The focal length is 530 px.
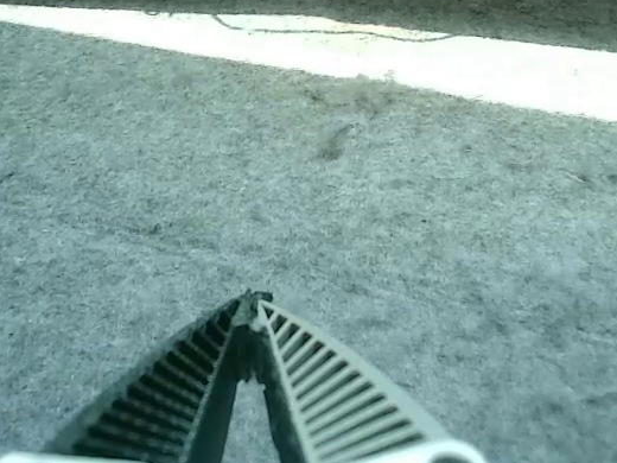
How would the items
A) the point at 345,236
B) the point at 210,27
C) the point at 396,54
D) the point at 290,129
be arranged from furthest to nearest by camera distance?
the point at 210,27 > the point at 396,54 > the point at 290,129 > the point at 345,236

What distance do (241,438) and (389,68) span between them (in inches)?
8.82

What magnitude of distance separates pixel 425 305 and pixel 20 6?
0.354m

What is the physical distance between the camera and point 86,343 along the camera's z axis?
0.212 metres

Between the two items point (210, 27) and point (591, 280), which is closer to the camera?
point (591, 280)

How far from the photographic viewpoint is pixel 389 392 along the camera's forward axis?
0.092 m

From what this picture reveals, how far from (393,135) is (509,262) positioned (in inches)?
3.54

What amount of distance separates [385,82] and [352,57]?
3.0cm

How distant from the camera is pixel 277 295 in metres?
0.223

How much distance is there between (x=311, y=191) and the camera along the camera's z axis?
0.258m

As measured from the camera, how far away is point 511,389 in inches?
7.79

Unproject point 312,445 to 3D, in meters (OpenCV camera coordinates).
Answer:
(0.001, 0.033, 0.083)

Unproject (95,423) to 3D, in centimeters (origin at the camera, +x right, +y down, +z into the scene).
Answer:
(-3.3, 3.0, 8.2)

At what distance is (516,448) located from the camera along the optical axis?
18.6 cm

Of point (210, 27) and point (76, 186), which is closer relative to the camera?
point (76, 186)

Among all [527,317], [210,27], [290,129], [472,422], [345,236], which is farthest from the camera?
[210,27]

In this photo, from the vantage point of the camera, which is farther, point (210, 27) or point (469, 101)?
point (210, 27)

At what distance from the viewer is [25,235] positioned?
24.7 cm

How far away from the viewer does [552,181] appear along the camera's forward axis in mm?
260

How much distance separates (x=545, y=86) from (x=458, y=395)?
0.193m

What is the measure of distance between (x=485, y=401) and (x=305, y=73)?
0.680 feet

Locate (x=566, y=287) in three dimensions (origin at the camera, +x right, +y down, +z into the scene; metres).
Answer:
(0.104, 0.023, 0.223)

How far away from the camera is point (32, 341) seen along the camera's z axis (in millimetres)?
213
